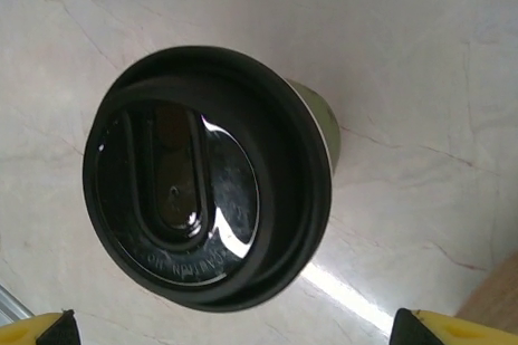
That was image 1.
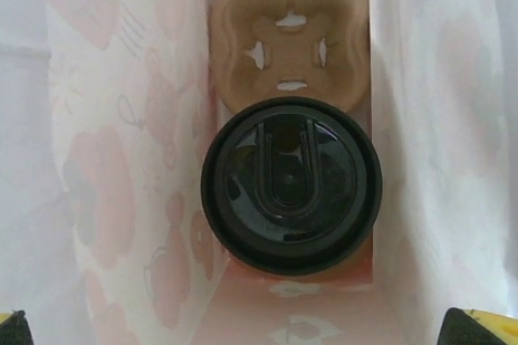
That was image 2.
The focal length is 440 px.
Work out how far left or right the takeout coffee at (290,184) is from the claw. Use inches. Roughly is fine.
1 to the right

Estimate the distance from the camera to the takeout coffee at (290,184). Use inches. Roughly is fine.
8

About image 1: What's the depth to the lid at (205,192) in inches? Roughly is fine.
5

